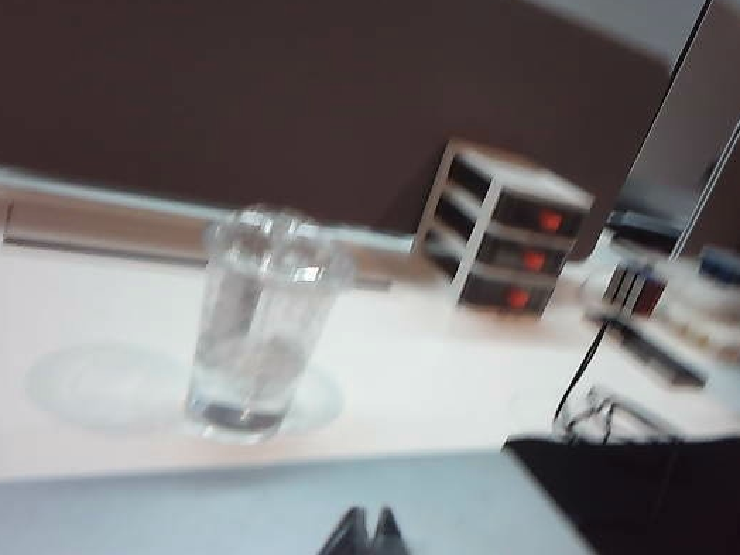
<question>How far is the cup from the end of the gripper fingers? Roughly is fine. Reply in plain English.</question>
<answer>It measures 28 cm.</answer>
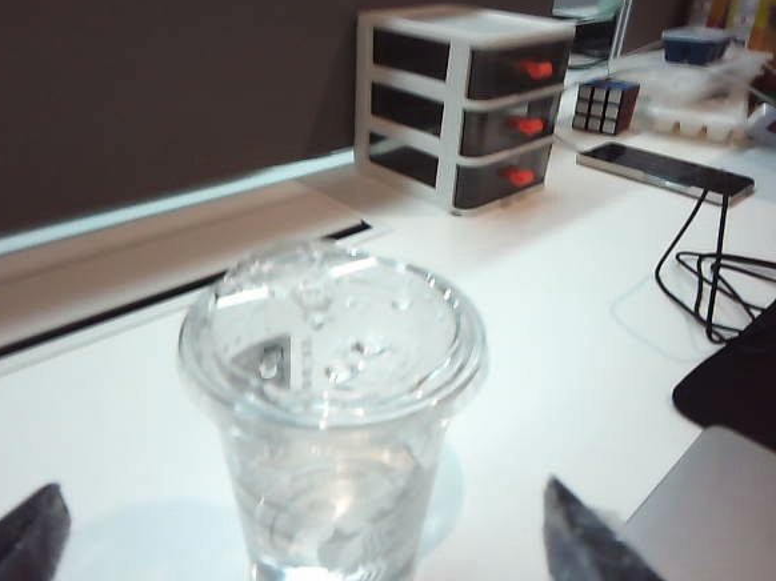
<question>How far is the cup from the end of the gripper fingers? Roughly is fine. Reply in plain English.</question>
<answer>It measures 8 cm.</answer>
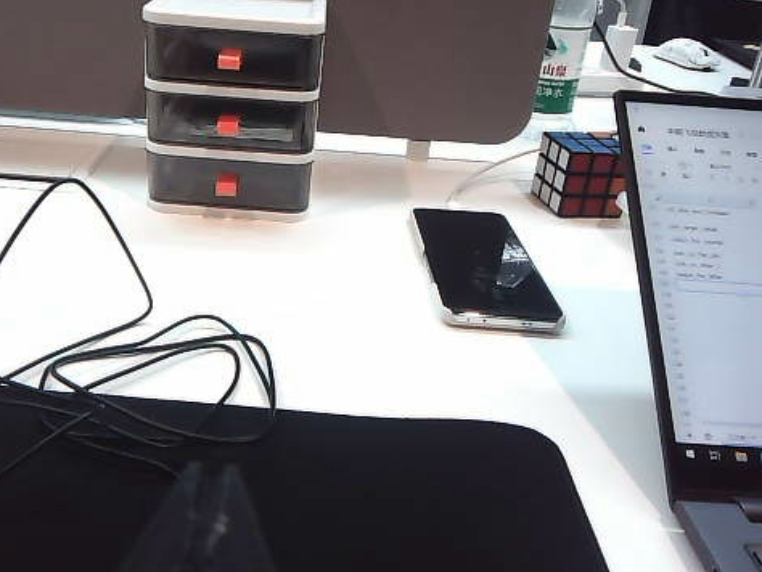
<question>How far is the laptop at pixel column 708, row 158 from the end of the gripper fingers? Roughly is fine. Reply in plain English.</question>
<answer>It measures 37 cm.</answer>
